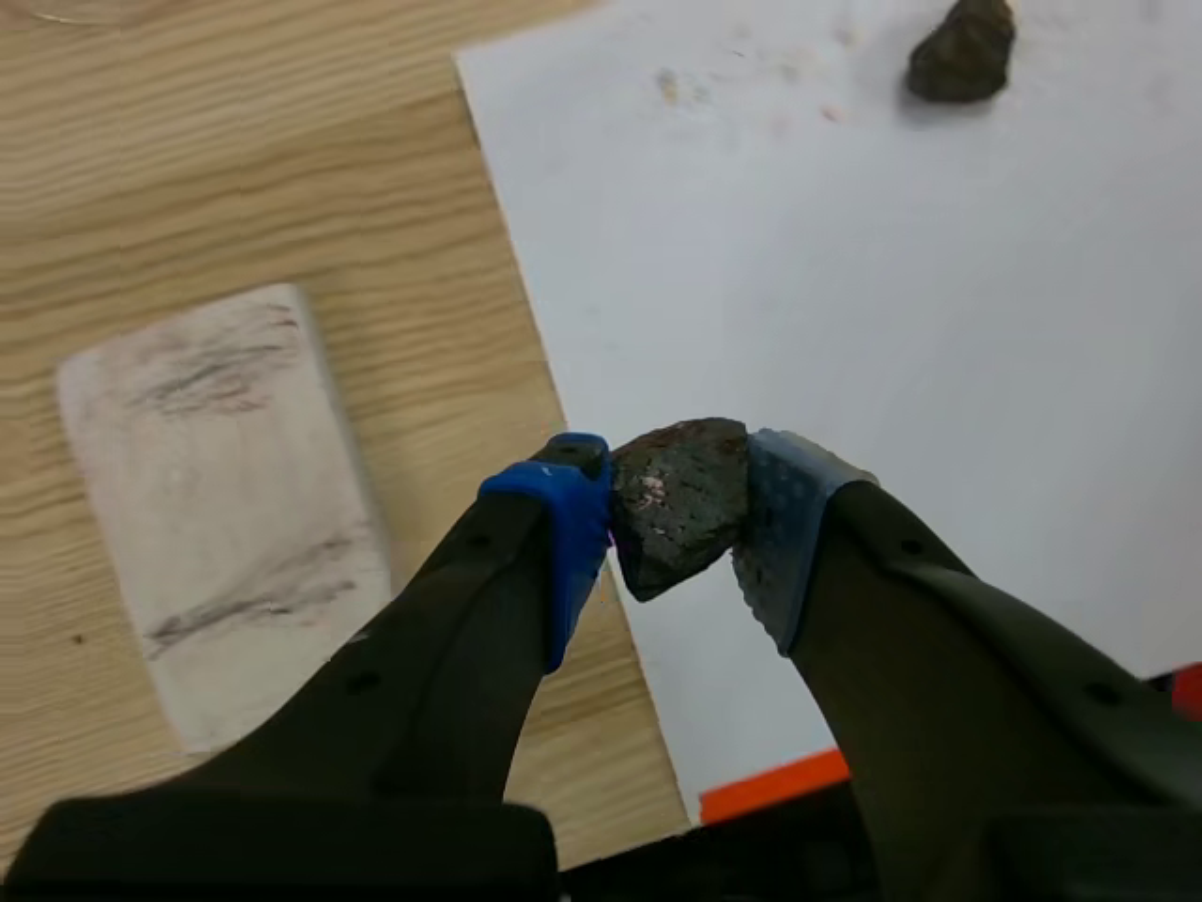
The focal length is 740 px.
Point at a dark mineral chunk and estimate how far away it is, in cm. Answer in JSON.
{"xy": [678, 502], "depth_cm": 12.7}
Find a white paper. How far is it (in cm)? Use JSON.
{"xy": [953, 295], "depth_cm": 19.0}
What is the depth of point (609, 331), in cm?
18.8
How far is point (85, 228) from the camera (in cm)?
18.4
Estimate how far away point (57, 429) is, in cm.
18.4
